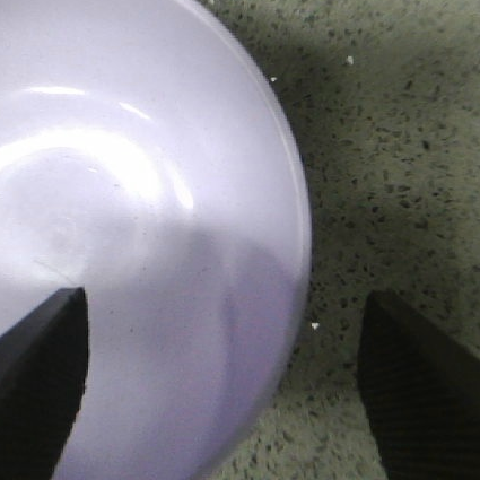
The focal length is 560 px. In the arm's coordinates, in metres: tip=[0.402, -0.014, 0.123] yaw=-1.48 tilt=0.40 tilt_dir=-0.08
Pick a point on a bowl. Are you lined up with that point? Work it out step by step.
Bowl: pixel (75, 130)
Where the gripper would land: (217, 305)
Offset right in the picture ≈ -0.043 m
Offset up in the picture ≈ 0.049 m
Picture right, in the arm's axes = (cos(yaw), sin(yaw)) = (cos(-1.48), sin(-1.48)) = (0.091, -0.996)
Picture up, in the arm's axes = (-sin(yaw), cos(yaw)) = (0.996, 0.091)
Move = offset right × picture right + offset up × picture up = -0.043 × (0.091, -0.996) + 0.049 × (0.996, 0.091) = (0.045, 0.047) m
New position = tip + move = (0.402, -0.014) + (0.045, 0.047) = (0.447, 0.033) m
Length of the move = √(0.045² + 0.047²) = 0.065 m
Lined up (within 0.02 m)? 0.065 ≥ 0.02, so no
